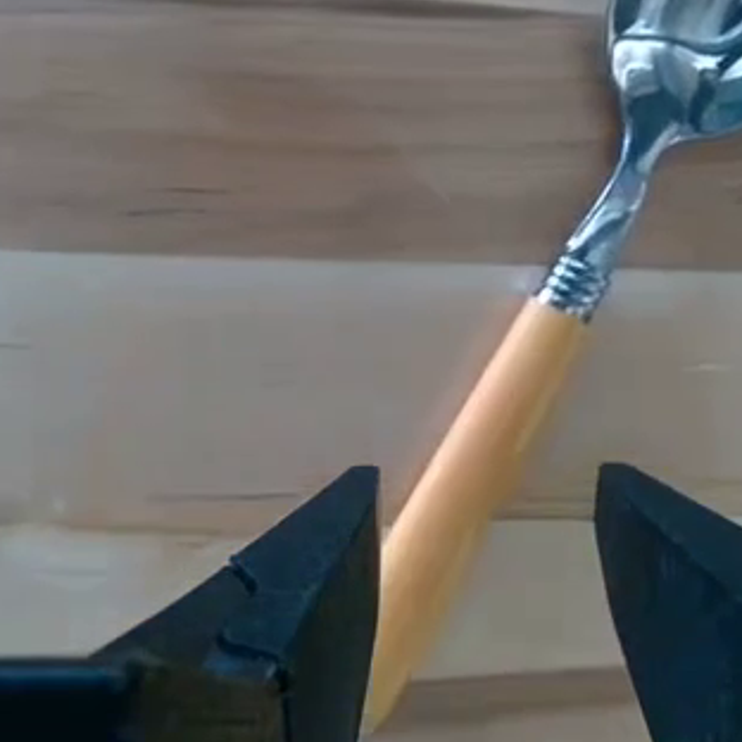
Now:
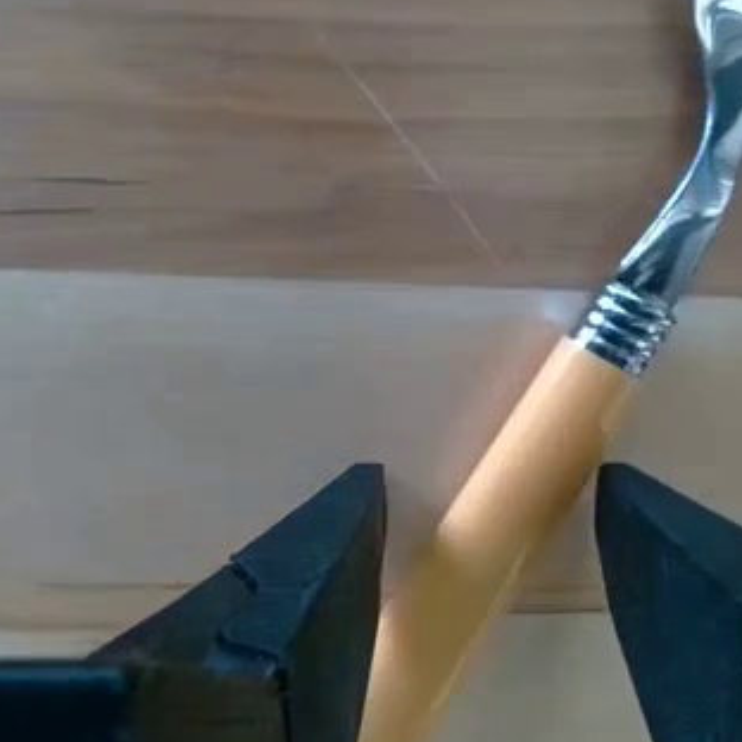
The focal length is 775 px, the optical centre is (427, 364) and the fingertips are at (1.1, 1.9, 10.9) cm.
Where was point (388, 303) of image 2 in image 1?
[398, 277]
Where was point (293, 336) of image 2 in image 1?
[328, 303]
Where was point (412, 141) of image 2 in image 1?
[414, 161]
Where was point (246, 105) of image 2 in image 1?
[295, 136]
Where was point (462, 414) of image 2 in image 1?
[454, 362]
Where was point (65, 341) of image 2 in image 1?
[158, 308]
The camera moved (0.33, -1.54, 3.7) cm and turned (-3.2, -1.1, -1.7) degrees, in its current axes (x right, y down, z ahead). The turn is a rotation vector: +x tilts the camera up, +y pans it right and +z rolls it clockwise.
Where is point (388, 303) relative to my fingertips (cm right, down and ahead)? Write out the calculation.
In image 1: (398, 277)
Lens distortion: small
Corrected for the turn = (398, 277) rotated by (3.2, 1.1, 1.7) degrees = (416, 232)
Disparity in y = 232 - 303 = -71 px
Pixels from centre = 232 - 364 = -132 px
Depth = (focal length * move down - pixels from centre * move ahead) / disparity = (775 * (-1.54) - (-132) * 3.7) / (-71) = (-1193.5 - (-488.4)) / (-71) = -705.1 / (-71) = 9.9 cm
Right of the camera = (x - centre x) * depth / focal length = (388 - 427) * 9.9 / 775 = -0.5 cm
Down from the camera = (y - centre y) * depth / focal length = (303 - 364) * 9.9 / 775 = -0.8 cm
From the fingertips = (right, down, depth) - fingertips = (-0.5, -0.8, 9.9) - (1.1, 1.9, 10.9) = (-1.6, -2.7, -1.0) cm
Would the fingertips close on that exact spot? no
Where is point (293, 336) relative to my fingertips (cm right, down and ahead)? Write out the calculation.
In image 1: (328, 303)
Lens distortion: small
Corrected for the turn = (328, 303) rotated by (3.2, 1.1, 1.7) degrees = (345, 257)
Disparity in y = 257 - 336 = -79 px
Pixels from centre = 257 - 364 = -107 px
Depth = (focal length * move down - pixels from centre * move ahead) / disparity = (775 * (-1.54) - (-107) * 3.7) / (-79) = (-1193.5 - (-395.9)) / (-79) = -797.6 / (-79) = 10.1 cm
Right of the camera = (x - centre x) * depth / focal length = (293 - 427) * 10.1 / 775 = -1.7 cm
Down from the camera = (y - centre y) * depth / focal length = (336 - 364) * 10.1 / 775 = -0.4 cm
From the fingertips = (right, down, depth) - fingertips = (-1.7, -0.4, 10.1) - (1.1, 1.9, 10.9) = (-2.8, -2.3, -0.8) cm
Would the fingertips close on that exact spot? no
